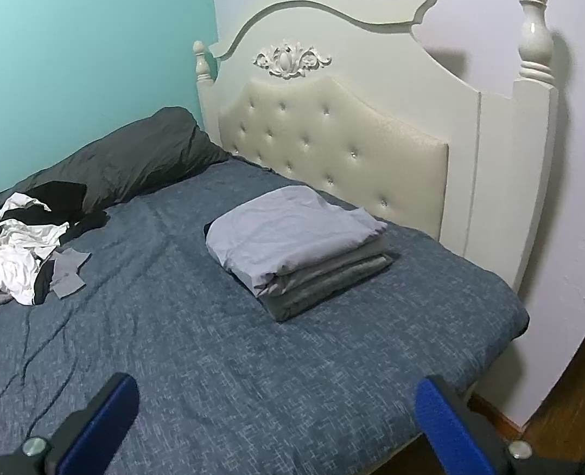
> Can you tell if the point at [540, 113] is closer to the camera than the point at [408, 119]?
Yes
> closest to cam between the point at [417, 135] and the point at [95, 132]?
The point at [417, 135]
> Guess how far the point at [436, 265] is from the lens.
~56.6 centimetres
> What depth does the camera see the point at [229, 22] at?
~130.0 centimetres
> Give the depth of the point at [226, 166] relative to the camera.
~128.5 centimetres
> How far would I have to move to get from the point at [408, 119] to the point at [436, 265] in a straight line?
~31.4 centimetres
